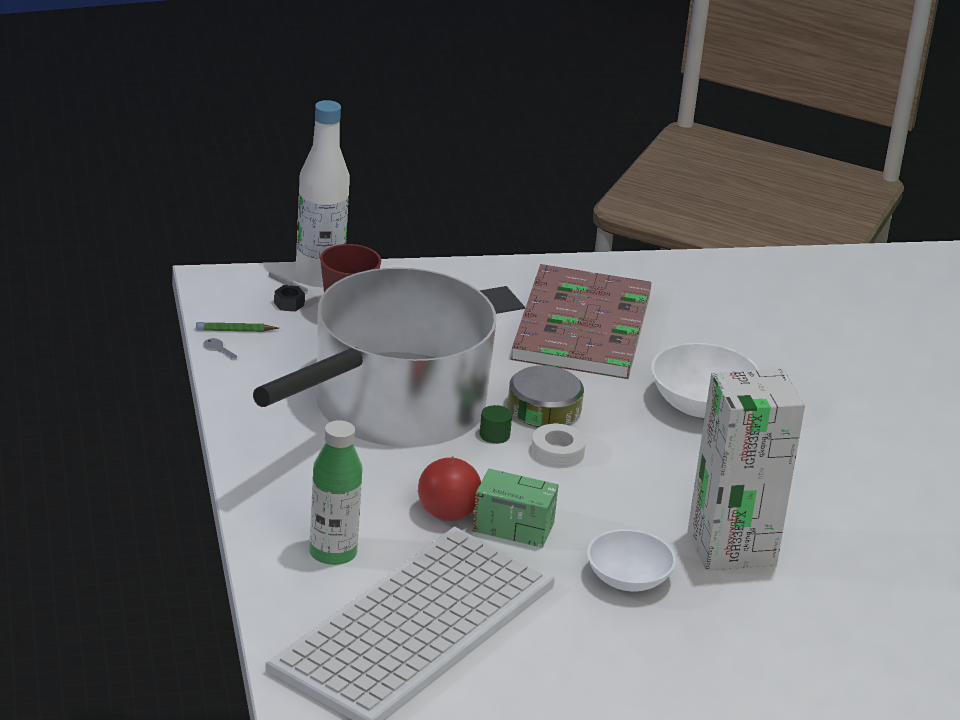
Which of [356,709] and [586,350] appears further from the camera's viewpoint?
[586,350]

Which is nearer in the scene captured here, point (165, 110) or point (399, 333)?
point (399, 333)

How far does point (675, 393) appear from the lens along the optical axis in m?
2.770

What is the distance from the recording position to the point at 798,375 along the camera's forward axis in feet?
9.534

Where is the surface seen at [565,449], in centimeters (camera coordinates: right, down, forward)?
(9.4, 9.9, 270.1)

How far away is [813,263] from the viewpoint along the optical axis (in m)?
3.139

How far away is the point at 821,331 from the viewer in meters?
2.996

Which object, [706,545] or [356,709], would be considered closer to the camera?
[356,709]

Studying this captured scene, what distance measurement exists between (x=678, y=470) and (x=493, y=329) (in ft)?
0.845

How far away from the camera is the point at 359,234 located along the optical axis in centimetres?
487.6

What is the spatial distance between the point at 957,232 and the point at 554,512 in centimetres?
267.3

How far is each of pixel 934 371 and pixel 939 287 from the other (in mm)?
207

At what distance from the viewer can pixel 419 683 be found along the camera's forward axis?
2.355 meters

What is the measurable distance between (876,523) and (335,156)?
777 mm

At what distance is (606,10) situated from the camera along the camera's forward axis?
5895 mm

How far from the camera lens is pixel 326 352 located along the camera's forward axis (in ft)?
8.880

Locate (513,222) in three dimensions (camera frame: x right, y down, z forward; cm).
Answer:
(6.8, -27.8, 496.7)
